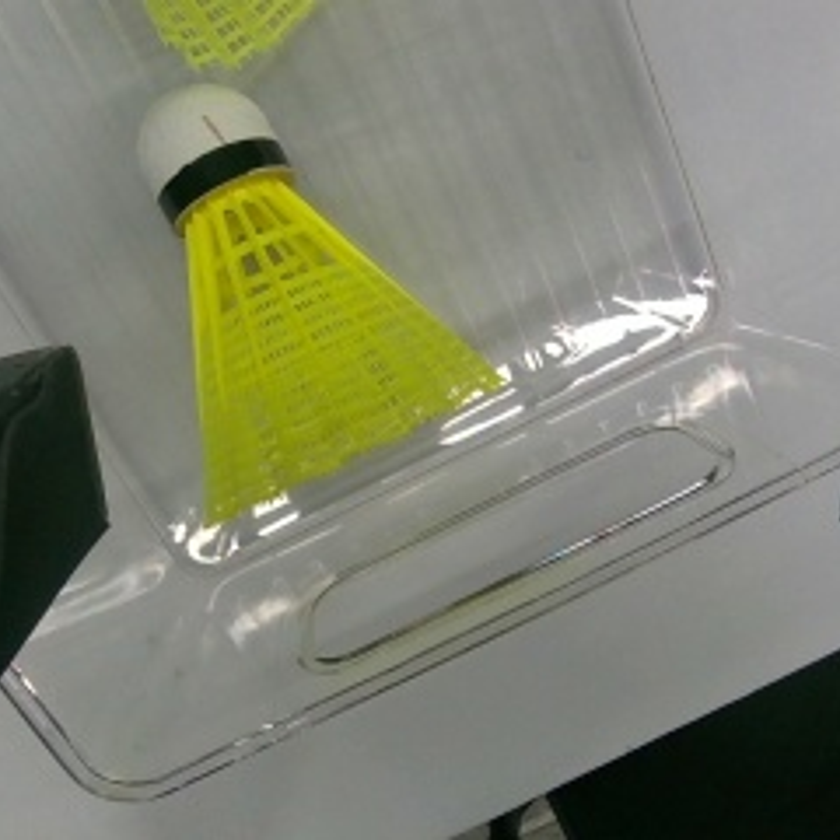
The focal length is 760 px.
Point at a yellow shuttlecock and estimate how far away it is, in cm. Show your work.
Location: (330, 365)
Endpoints: (175, 93), (356, 456)
Span in the image = sqrt((356 - 175)**2 + (456 - 93)**2) = 406 px
True span ~ 7.5 cm
Distance from the camera = focal length * true span / span in the image = 760 * 7.5 / 406 = 14.0 cm
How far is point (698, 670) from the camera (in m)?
0.228
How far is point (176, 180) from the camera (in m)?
0.140
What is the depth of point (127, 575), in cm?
19.2
